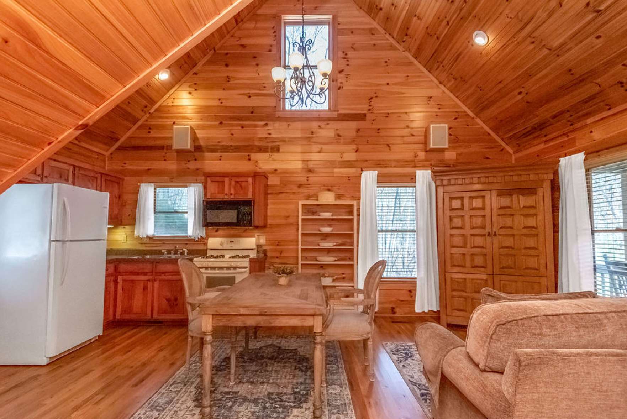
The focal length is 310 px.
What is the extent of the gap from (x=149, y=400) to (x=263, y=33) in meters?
5.08

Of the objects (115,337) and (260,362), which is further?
(115,337)

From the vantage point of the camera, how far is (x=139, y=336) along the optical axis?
12.6ft

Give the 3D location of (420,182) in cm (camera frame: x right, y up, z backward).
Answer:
(166, 41, -493)

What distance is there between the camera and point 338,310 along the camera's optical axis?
3.18 meters

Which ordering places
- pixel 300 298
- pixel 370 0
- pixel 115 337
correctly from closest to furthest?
pixel 300 298, pixel 115 337, pixel 370 0

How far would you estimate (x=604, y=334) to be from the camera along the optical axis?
4.21 feet

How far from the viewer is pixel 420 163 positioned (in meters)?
5.07

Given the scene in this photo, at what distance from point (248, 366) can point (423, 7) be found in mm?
4644

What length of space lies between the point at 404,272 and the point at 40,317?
4.56 meters

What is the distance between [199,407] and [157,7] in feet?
8.47

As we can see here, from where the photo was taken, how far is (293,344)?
353cm

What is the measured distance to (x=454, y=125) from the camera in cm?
504

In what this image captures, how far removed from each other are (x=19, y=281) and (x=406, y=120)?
5252mm

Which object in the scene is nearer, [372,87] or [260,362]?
[260,362]

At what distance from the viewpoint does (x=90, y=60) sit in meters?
1.59

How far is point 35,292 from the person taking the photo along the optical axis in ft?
9.59

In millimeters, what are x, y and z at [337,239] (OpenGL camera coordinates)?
(382, -478, -5054)

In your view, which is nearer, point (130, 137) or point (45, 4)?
point (45, 4)

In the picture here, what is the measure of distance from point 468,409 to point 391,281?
344cm

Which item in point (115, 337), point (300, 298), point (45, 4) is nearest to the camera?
point (45, 4)

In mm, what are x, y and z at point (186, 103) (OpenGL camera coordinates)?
(-2041, 1689, -5040)

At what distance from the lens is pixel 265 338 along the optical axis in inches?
147
